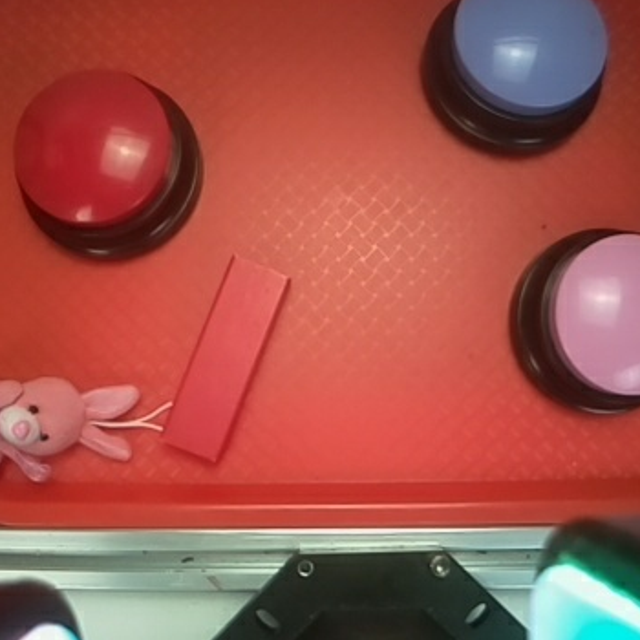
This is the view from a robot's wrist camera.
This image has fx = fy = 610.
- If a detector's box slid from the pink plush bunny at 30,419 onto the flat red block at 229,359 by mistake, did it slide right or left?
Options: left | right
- right
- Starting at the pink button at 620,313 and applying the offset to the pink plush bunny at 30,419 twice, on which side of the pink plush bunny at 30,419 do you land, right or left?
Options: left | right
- left
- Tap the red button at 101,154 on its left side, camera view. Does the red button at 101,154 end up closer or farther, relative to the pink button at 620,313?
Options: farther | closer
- closer
